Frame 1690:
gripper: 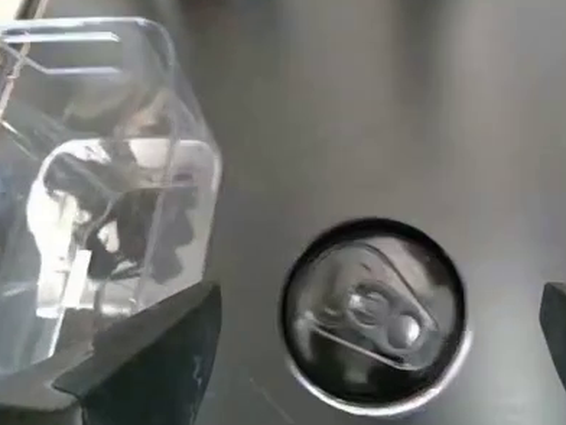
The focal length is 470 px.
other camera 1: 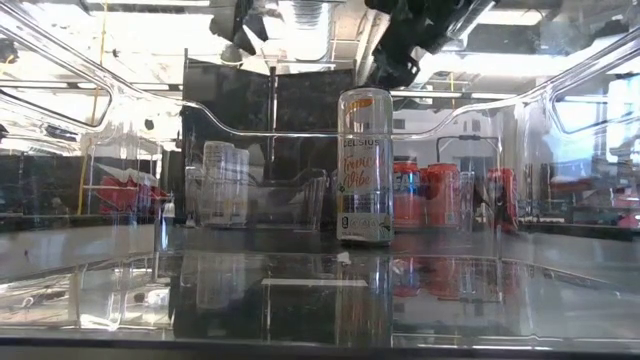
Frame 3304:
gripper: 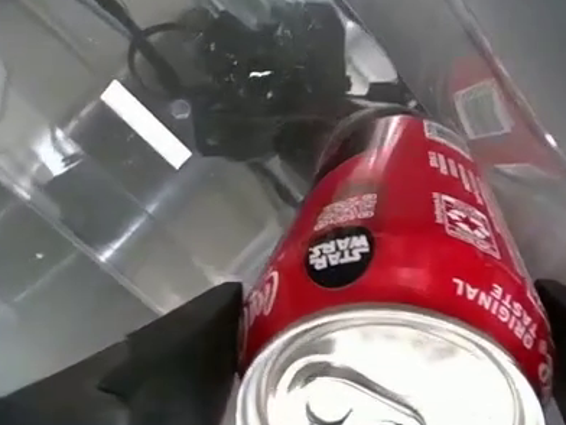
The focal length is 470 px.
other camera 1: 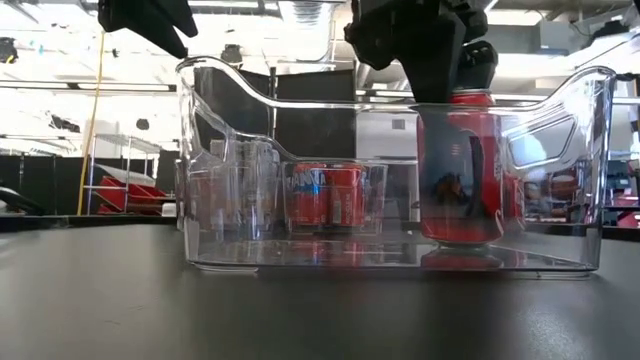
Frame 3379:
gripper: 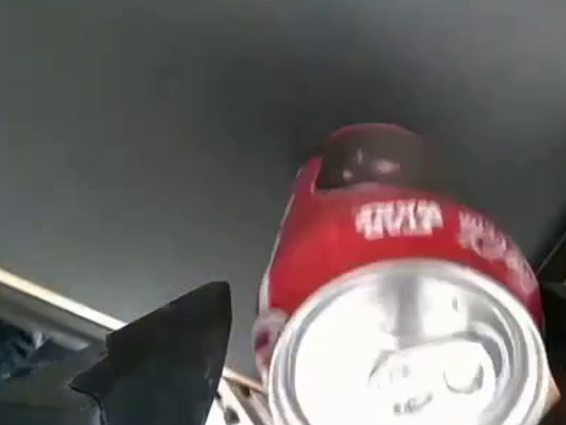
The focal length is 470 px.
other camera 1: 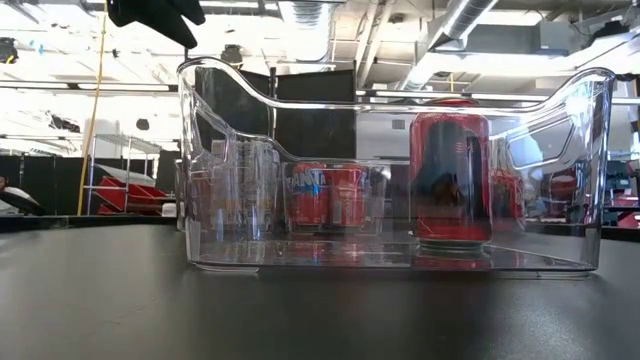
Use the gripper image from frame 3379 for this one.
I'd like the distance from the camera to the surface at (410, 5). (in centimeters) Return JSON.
{"result_cm": 17.6}
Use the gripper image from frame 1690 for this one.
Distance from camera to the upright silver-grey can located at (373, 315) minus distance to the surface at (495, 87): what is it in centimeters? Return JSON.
{"result_cm": -4.4}
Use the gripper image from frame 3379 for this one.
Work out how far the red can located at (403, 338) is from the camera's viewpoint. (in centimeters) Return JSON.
{"result_cm": 8.0}
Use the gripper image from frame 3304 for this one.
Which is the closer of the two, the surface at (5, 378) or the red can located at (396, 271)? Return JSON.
{"result": "red can located at (396, 271)"}
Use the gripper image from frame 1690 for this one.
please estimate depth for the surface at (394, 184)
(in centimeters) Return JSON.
{"result_cm": 31.2}
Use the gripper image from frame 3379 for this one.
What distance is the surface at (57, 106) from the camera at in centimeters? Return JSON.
{"result_cm": 20.9}
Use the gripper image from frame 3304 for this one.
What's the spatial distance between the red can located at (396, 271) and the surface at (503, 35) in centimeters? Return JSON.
{"result_cm": 14.5}
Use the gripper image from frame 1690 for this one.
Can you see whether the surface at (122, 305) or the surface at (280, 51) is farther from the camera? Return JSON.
{"result": "surface at (280, 51)"}
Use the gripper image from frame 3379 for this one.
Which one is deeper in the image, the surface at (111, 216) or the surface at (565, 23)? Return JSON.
{"result": "surface at (111, 216)"}
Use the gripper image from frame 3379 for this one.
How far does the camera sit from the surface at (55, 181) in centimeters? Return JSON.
{"result_cm": 22.2}
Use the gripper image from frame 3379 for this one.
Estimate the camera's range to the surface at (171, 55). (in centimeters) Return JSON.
{"result_cm": 19.6}
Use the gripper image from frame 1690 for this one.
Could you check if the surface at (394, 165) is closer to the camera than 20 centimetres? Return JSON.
{"result": false}
